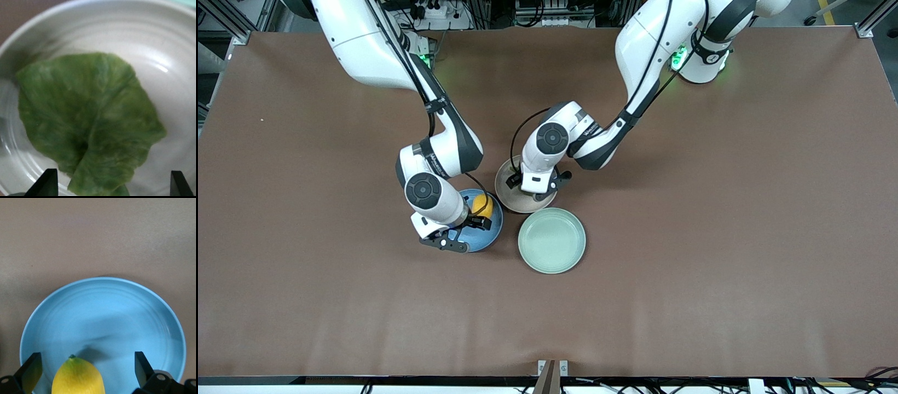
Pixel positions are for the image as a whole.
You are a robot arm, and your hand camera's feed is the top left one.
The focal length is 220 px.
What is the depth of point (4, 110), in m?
0.149
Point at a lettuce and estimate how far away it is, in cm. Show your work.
Location: (89, 123)
Edges: (47, 156), (149, 98)
Span in pixels = sqrt((149 - 47)^2 + (156 - 98)^2) = 117 px
Actual span ≈ 9.0 cm
Depth = focal length * actual span / span in pixels = 220 * 9.0 / 117 = 16.9 cm
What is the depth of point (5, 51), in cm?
11.8
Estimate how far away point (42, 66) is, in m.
0.137
